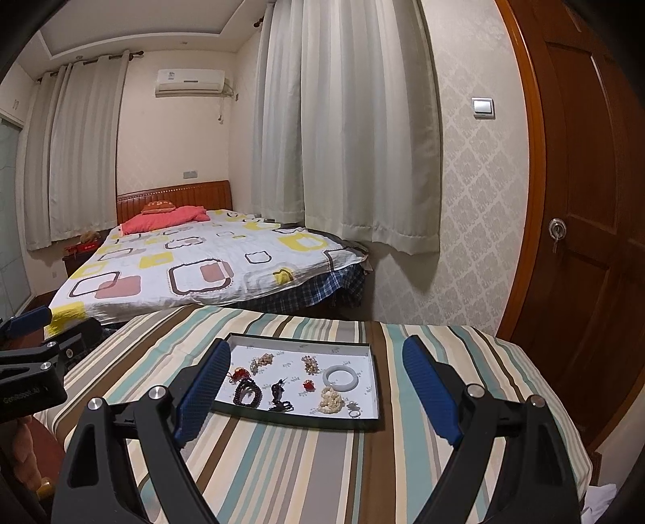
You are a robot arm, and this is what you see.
[INFO] point (207, 97) or point (419, 462) in front: point (419, 462)
[INFO] camera-to-point (333, 271) distance: 44.5in
[INFO] point (485, 306) compared to point (512, 387), nearer: point (512, 387)
[INFO] point (413, 124) z-depth: 29.5in
